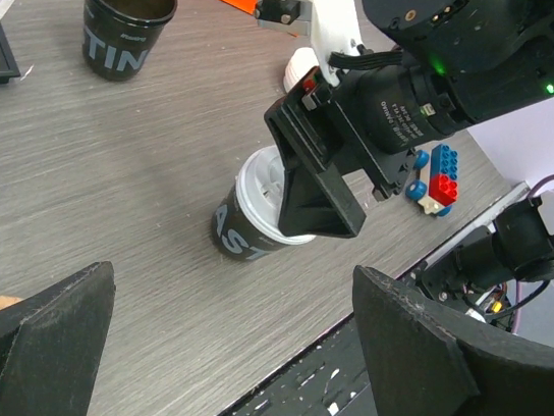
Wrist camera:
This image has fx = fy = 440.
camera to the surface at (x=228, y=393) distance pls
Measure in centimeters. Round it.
38 cm

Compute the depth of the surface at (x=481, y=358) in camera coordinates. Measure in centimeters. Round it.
7 cm

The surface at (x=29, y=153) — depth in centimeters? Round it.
38 cm

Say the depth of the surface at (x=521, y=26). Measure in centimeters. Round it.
20 cm

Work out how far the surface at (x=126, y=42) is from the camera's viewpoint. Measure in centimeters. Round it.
41 cm

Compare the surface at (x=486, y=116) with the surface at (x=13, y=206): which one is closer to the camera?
The surface at (x=486, y=116)

